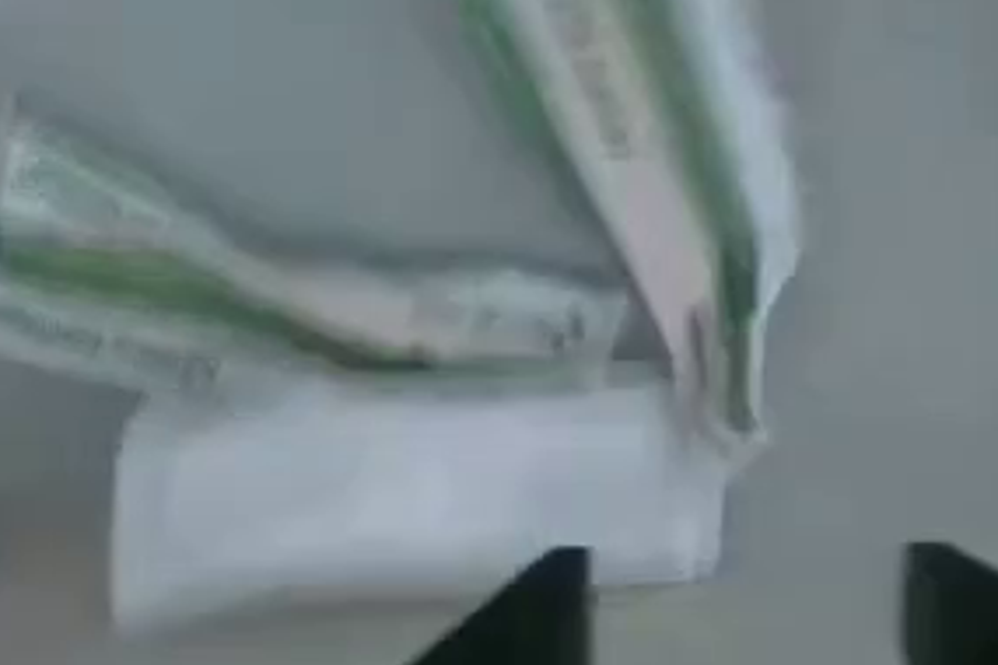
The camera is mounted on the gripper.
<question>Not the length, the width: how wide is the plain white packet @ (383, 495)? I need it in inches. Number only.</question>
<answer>1.3</answer>
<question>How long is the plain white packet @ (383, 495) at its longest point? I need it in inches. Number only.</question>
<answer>3.6</answer>
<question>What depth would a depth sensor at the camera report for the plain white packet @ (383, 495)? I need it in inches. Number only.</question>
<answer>6.6</answer>
